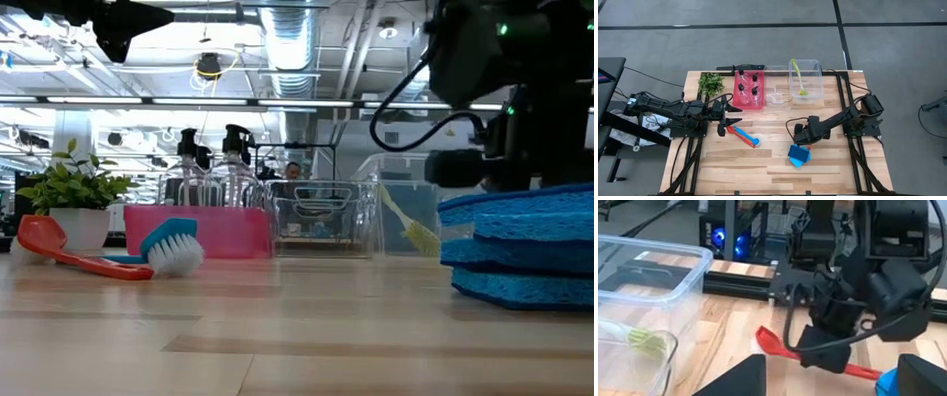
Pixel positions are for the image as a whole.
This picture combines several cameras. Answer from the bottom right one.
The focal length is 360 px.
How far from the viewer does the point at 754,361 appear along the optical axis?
3.91 inches

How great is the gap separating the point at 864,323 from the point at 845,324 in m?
0.03

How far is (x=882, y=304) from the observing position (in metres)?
0.37

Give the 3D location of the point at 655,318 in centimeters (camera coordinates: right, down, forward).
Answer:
(-12.7, 2.3, 41.0)

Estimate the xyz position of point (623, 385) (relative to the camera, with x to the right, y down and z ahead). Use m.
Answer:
(-0.188, 0.111, 0.471)

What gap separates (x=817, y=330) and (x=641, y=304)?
0.21m

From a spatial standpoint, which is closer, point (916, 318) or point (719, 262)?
point (916, 318)

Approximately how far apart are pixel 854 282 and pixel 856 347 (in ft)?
0.73

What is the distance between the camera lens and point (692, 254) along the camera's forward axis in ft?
1.78

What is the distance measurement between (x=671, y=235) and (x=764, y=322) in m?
3.09

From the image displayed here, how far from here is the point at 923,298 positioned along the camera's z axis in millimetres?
358

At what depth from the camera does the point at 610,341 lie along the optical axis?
436 millimetres

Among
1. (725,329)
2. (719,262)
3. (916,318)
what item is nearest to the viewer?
(916,318)

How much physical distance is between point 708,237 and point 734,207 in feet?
2.43

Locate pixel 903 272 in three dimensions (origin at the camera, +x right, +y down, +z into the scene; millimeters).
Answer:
(136, -27, 368)

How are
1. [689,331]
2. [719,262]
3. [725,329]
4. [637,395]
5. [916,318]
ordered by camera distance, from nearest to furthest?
[916,318] < [637,395] < [689,331] < [725,329] < [719,262]

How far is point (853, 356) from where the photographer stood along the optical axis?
581mm

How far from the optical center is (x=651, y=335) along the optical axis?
424mm

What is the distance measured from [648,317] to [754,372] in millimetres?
343

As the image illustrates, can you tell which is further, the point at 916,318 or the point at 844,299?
the point at 844,299

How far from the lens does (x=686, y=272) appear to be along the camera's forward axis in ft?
1.83

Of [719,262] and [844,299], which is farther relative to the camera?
[719,262]

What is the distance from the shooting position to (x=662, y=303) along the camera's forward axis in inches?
15.59
